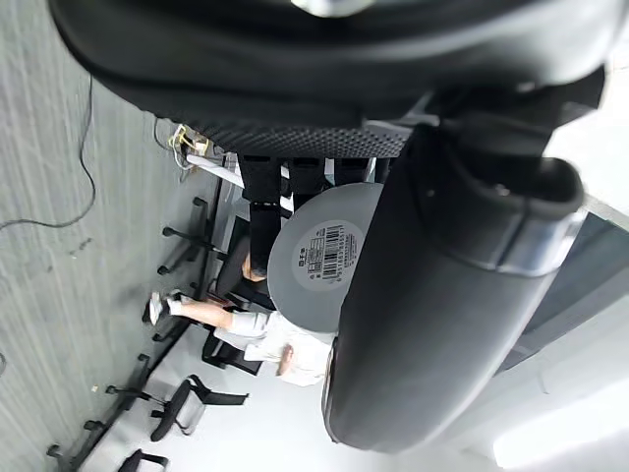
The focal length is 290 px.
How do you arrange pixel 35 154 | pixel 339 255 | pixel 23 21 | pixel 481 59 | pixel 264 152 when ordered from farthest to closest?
1. pixel 35 154
2. pixel 23 21
3. pixel 339 255
4. pixel 264 152
5. pixel 481 59

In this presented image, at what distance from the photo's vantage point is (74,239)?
1.205 metres

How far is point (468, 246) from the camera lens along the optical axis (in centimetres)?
4.6

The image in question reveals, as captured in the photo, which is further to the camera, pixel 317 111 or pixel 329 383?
pixel 329 383

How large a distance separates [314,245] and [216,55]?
0.085 m

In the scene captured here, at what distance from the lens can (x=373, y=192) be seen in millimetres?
121

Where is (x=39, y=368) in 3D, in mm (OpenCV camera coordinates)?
(-1381, 560, 1366)

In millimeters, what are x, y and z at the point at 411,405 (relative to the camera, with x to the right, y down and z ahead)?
(17, 32, 61)

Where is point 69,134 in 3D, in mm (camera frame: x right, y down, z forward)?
(-867, -387, 964)

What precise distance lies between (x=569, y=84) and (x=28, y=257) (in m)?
1.493

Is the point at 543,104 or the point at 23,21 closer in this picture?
the point at 543,104

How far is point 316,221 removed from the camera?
0.409ft

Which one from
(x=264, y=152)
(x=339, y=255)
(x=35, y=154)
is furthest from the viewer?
(x=35, y=154)

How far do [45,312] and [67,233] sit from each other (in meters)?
0.383

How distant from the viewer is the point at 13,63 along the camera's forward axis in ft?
2.319

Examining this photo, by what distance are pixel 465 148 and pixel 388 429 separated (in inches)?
2.31

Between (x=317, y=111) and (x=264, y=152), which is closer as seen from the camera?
(x=317, y=111)

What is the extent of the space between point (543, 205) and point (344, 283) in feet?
0.254

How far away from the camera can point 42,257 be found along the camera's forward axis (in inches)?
43.03

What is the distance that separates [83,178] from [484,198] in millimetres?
1457

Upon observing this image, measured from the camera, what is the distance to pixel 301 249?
12.3cm

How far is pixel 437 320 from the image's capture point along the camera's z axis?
52mm

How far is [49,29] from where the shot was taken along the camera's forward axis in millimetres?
750
